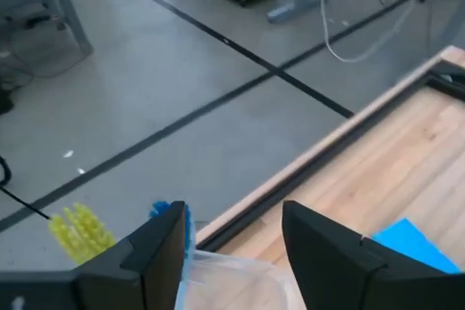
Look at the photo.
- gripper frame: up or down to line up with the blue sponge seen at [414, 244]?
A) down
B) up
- A
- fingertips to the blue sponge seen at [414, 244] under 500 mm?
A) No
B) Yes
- B
